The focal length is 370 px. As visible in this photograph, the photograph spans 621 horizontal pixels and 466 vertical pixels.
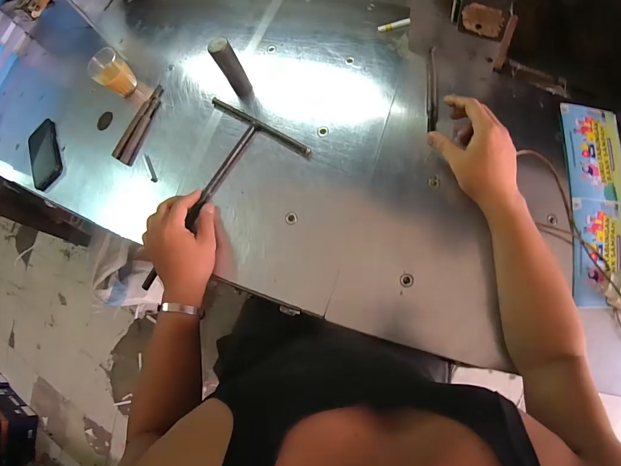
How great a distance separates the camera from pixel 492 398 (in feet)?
0.823

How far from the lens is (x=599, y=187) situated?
1.350 ft

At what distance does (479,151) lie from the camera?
15.71 inches

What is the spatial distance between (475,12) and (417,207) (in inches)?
10.21

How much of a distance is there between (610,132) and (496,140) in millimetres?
247

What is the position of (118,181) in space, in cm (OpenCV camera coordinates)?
(-32.4, -8.4, 56.3)

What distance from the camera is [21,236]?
144.9 cm

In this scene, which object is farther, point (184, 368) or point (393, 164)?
point (393, 164)

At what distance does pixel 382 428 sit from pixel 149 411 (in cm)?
30.6

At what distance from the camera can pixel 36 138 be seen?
2.016 ft

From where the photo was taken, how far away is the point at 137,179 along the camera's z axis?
557mm

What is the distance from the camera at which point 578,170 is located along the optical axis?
1.391ft

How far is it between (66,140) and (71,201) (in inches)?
5.77

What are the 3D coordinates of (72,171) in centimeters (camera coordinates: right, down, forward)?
(-44.9, -11.1, 59.1)

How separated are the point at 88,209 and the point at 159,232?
207 millimetres

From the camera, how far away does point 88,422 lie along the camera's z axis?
1.238 meters

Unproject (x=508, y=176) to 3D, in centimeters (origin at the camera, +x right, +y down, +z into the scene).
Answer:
(23.9, -6.6, 40.0)

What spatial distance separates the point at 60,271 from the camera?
4.573ft

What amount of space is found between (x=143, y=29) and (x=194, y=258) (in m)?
0.535
